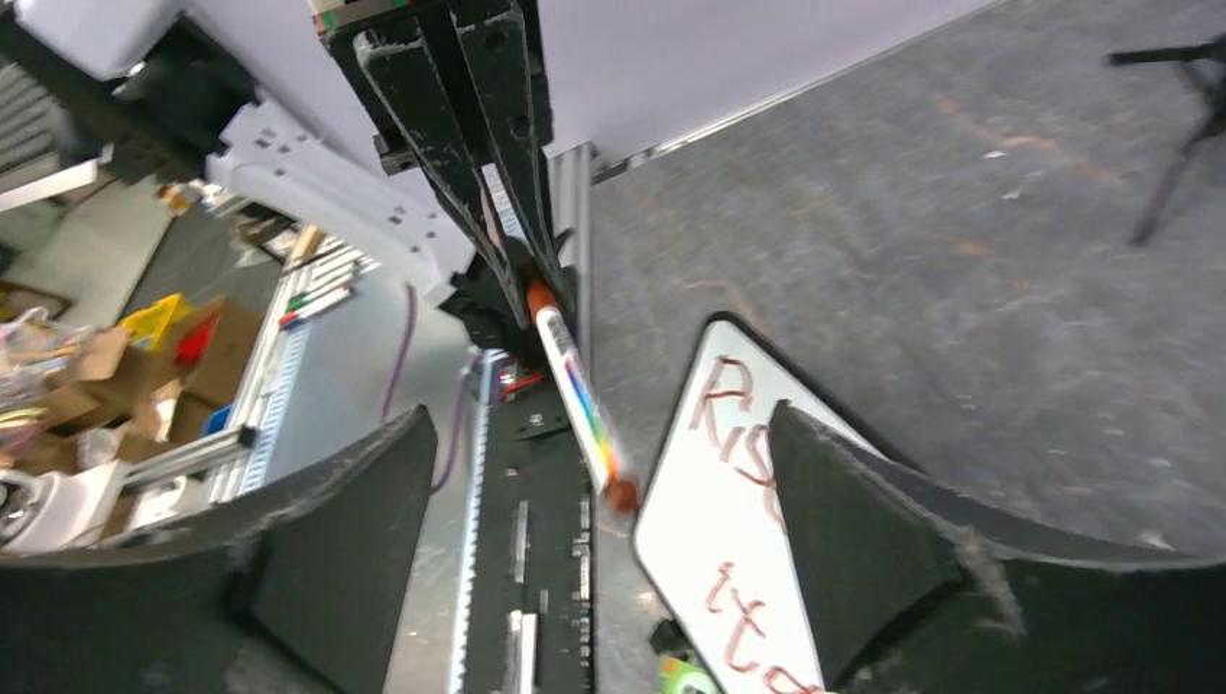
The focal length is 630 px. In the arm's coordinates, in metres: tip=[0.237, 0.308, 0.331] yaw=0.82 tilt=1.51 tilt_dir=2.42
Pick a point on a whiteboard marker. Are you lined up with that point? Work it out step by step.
Whiteboard marker: pixel (551, 324)
Where the gripper would land if it went straight down: (840, 645)
Error right in the image ≈ -0.044 m
Error up in the image ≈ 0.072 m
Image right, in the arm's axes = (cos(yaw), sin(yaw)) = (cos(0.82), sin(0.82)) = (0.682, 0.731)
Image up, in the arm's axes = (-sin(yaw), cos(yaw)) = (-0.731, 0.682)
Move = error right × image right + error up × image up = -0.044 × (0.682, 0.731) + 0.072 × (-0.731, 0.682) = (-0.083, 0.017) m
New position = tip + move = (0.237, 0.308) + (-0.083, 0.017) = (0.154, 0.325) m
Distance to move = √((-0.083)² + 0.017²) = 0.085 m
Lined up (within 0.02 m)? 0.085 ≥ 0.02, so no
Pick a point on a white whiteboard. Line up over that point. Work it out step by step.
White whiteboard: pixel (713, 550)
Where the gripper would land if it went straight down: (840, 645)
Error right in the image ≈ -0.053 m
Error up in the image ≈ 0.046 m
Image right, in the arm's axes = (cos(yaw), sin(yaw)) = (cos(0.82), sin(0.82)) = (0.682, 0.731)
Image up, in the arm's axes = (-sin(yaw), cos(yaw)) = (-0.731, 0.682)
Move = error right × image right + error up × image up = -0.053 × (0.682, 0.731) + 0.046 × (-0.731, 0.682) = (-0.070, -0.007) m
New position = tip + move = (0.237, 0.308) + (-0.070, -0.007) = (0.167, 0.301) m
Distance to move = √((-0.070)² + (-0.007)²) = 0.070 m
Lined up to begin with (within 0.02 m)? 0.070 ≥ 0.02, so no
